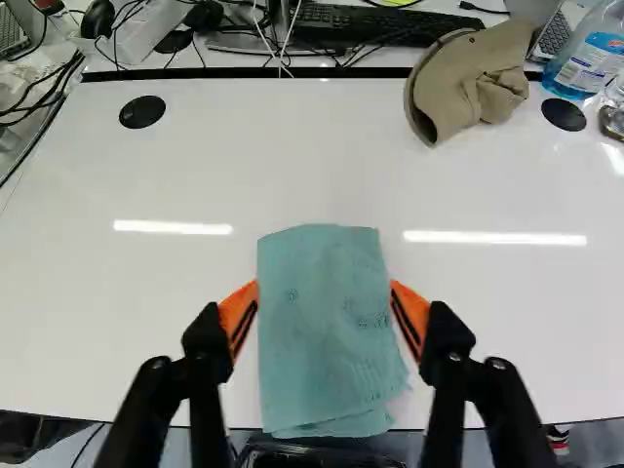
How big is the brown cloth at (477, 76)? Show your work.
True size: about 24.0 cm
Edge pixels: (404, 101), (523, 61)
Size in pixels = sqrt((523 - 404)^2 + (101 - 61)^2) = 126 px
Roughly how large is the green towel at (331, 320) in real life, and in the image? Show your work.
True size: about 23.6 cm
Edge pixels: (330, 226), (334, 434)
Size in pixels = sqrt((334 - 330)^2 + (434 - 226)^2) = 208 px
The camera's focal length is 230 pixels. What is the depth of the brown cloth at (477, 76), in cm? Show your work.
Depth = focal length * true size / size in pixels = 230 * 24.0 / 126 = 43.8 cm
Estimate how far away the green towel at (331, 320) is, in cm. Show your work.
Depth = focal length * true size / size in pixels = 230 * 23.6 / 208 = 26.1 cm
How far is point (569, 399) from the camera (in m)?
0.260
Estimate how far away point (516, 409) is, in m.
0.089
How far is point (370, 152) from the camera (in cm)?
39.9
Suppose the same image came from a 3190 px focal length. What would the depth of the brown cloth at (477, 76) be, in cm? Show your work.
Depth = focal length * true size / size in pixels = 3190 * 24.0 / 126 = 607.6 cm
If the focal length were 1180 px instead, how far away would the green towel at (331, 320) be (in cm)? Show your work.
Depth = focal length * true size / size in pixels = 1180 * 23.6 / 208 = 133.9 cm
